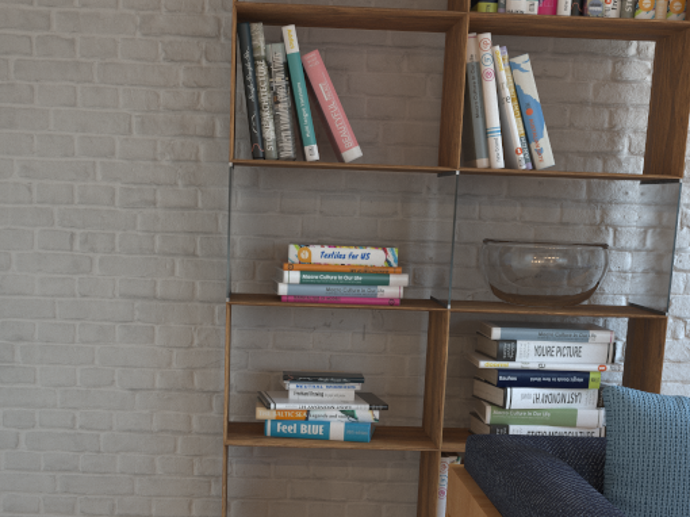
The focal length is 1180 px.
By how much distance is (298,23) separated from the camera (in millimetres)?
3748

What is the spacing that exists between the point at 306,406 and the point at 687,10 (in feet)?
5.21

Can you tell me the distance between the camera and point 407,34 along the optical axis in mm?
3910

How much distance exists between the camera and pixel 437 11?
3498mm

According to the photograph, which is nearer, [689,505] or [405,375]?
[689,505]

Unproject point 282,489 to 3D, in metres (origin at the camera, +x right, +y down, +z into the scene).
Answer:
(-0.21, 0.78, 3.95)

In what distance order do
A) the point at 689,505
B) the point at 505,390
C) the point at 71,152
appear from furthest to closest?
1. the point at 71,152
2. the point at 505,390
3. the point at 689,505

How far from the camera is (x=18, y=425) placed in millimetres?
3874

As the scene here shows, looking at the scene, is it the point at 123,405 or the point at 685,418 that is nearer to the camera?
the point at 685,418

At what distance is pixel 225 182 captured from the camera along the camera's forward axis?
389 centimetres

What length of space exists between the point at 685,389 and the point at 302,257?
4.69ft

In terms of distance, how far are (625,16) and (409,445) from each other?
1385mm

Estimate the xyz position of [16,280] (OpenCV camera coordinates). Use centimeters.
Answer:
(-107, 7, 385)

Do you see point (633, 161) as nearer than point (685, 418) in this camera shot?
No

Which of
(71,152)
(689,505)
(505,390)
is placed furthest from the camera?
(71,152)

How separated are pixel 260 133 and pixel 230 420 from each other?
3.20 feet

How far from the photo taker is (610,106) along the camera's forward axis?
397cm

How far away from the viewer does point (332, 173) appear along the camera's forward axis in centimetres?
391

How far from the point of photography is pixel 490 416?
11.9 ft

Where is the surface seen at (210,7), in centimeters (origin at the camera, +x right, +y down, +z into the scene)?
(-42, -76, 386)

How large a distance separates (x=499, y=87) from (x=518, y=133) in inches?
5.6

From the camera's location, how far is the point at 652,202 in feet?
12.5

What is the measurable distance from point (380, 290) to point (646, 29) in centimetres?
107
